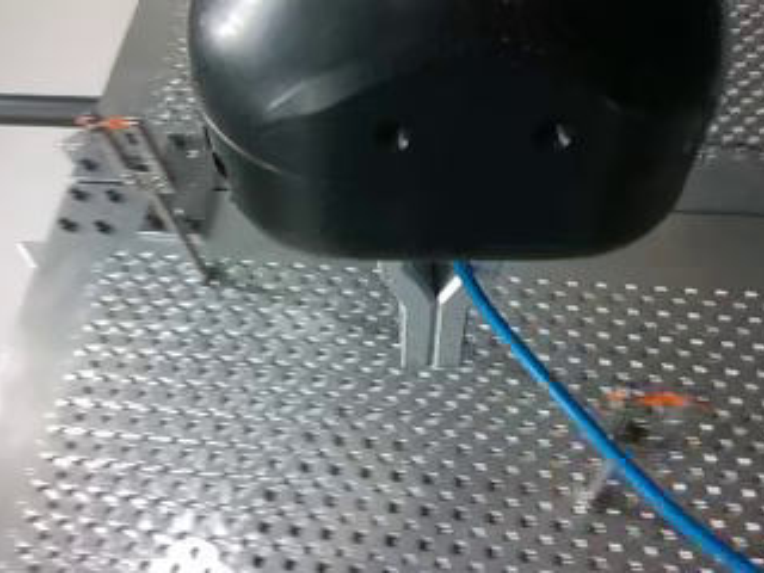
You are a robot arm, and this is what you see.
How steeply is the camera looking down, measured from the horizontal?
57 deg
